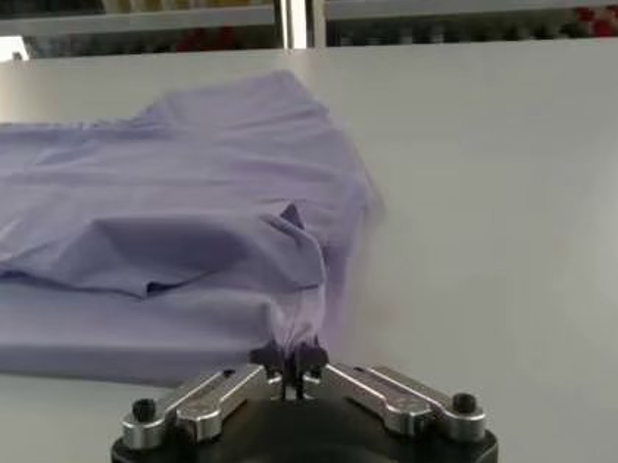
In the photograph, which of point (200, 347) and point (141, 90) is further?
point (141, 90)

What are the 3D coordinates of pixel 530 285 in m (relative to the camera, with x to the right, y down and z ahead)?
(0.131, 0.033, 0.298)

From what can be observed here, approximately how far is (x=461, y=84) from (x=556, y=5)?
69.7 cm

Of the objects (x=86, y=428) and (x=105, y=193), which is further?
(x=105, y=193)

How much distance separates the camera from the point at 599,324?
0.900 ft

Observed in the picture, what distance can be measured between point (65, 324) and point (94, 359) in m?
0.037

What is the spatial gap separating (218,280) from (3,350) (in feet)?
0.418

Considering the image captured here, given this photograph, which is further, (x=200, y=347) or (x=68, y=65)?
(x=68, y=65)

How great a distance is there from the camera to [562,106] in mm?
476

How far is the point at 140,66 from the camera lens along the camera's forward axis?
63.4 cm

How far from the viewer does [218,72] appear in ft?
1.958

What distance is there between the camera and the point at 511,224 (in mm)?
345

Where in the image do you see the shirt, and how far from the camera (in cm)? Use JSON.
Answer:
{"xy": [96, 225], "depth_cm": 29.9}

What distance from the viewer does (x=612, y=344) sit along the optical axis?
26.3 centimetres

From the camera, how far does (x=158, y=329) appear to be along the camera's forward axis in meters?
0.265

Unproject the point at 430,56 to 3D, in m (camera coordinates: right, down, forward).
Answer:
(0.142, -0.206, 0.594)

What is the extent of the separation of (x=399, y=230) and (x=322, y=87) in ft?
0.849

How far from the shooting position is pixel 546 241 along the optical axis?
328 mm
